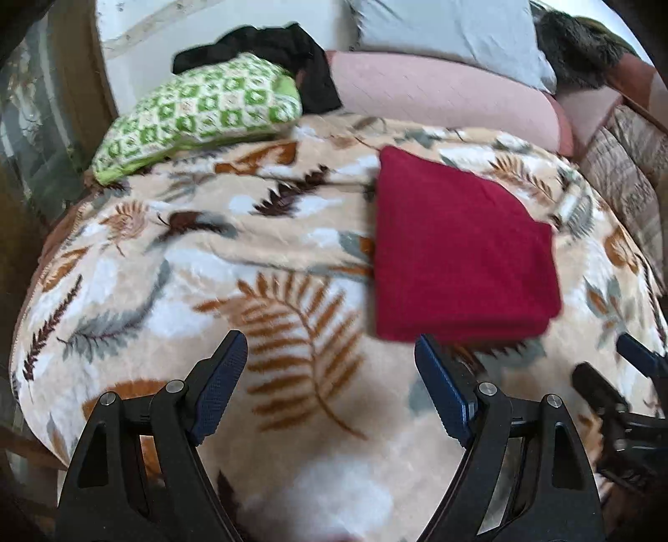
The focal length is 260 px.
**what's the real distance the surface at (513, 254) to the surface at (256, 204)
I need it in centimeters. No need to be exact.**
The distance from the surface at (513, 254) to the surface at (256, 204) is 33 cm.

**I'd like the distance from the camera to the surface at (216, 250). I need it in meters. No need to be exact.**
The surface at (216, 250) sits 0.27 m from the camera.

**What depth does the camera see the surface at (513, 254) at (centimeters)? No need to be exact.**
The z-distance from the camera to the surface at (513, 254) is 20 cm.

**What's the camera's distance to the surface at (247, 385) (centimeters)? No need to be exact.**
The estimated depth of the surface at (247, 385) from the camera is 19 cm.

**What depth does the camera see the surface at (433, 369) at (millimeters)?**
The range from the camera to the surface at (433, 369) is 88 mm.

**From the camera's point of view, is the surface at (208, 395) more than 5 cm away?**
Yes.

